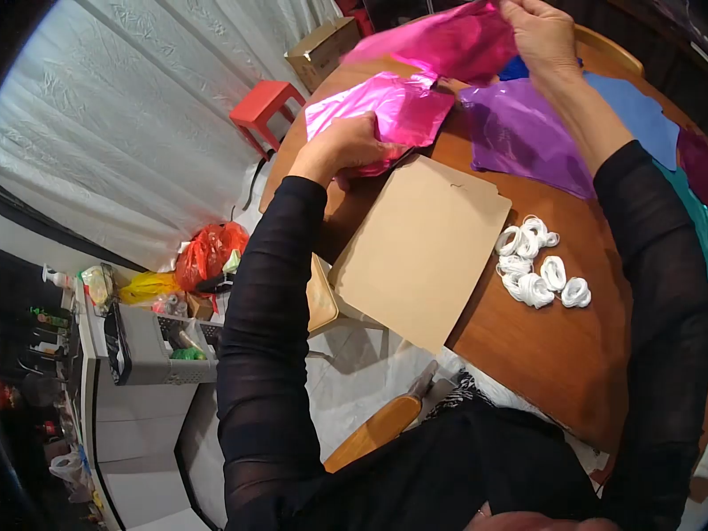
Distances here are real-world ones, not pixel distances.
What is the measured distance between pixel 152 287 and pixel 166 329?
0.396 m

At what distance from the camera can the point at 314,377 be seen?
115.4 cm

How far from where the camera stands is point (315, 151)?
252 mm

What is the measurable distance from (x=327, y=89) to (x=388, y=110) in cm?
16.1

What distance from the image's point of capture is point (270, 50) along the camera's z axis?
114.5 centimetres

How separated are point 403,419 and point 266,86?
1543 millimetres

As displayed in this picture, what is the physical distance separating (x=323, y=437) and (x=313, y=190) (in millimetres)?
1176

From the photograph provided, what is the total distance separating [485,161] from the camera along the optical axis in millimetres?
289

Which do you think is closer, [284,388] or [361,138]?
[284,388]

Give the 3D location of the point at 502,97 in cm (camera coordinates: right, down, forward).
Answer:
(21.7, -25.7, 30.6)

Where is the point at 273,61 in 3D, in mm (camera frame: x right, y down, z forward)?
(-491, -1171, 1190)

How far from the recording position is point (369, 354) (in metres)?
1.098

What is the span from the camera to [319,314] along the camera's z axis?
682mm

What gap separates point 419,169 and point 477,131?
0.110m

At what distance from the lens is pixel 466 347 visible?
0.252m

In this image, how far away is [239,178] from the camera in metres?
1.497

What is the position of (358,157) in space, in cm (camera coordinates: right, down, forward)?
(0.4, -11.9, 28.2)

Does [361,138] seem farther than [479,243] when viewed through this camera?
Yes

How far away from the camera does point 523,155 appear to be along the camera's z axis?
0.276 meters

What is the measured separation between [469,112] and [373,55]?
6.21 inches
